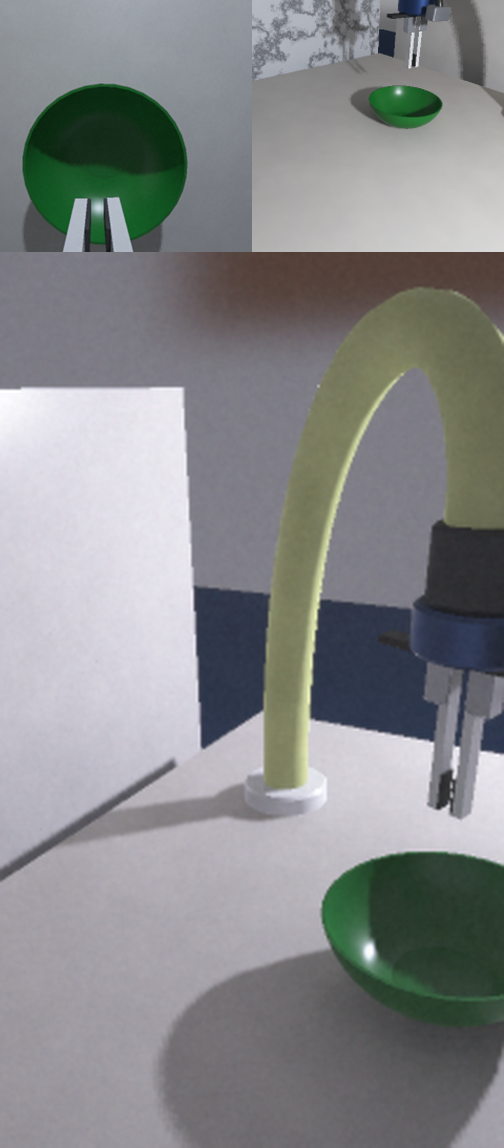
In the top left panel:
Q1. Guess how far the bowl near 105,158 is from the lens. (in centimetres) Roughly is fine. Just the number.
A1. 25

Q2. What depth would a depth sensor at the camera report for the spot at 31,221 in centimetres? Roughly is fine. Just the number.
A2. 25

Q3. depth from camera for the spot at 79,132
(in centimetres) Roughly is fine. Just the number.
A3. 24

